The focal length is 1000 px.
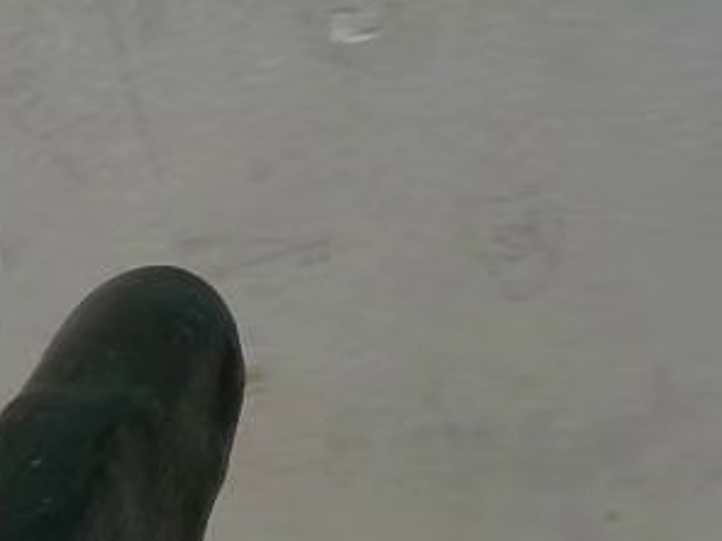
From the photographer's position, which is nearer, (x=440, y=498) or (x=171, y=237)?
(x=171, y=237)

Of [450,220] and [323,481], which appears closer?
[450,220]

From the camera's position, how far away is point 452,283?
12.24 inches

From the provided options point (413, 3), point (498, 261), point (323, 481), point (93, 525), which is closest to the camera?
point (93, 525)

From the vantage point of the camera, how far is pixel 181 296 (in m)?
0.098

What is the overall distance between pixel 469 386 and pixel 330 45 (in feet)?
0.424

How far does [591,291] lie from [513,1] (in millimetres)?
99

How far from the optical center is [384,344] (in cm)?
32.9

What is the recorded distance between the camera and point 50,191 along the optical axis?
301 millimetres

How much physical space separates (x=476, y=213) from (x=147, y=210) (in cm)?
9.7

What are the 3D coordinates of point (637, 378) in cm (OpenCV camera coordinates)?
(9.4, 3.7, 33.0)

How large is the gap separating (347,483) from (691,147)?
7.05 inches

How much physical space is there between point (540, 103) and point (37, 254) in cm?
15.8

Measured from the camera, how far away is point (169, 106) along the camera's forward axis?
280 millimetres

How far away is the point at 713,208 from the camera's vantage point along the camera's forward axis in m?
0.286

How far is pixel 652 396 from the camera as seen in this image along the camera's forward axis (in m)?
0.334

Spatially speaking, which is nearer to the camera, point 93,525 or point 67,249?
point 93,525

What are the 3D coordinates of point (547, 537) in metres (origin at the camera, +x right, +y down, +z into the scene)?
(0.073, 0.105, 0.384)

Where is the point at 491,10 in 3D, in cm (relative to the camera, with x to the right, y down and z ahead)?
(3.4, -6.7, 25.6)

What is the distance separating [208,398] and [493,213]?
0.684 feet

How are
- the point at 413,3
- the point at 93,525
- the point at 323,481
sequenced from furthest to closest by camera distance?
the point at 323,481
the point at 413,3
the point at 93,525

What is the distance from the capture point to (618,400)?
33.7cm

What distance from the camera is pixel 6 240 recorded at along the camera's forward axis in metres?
0.313
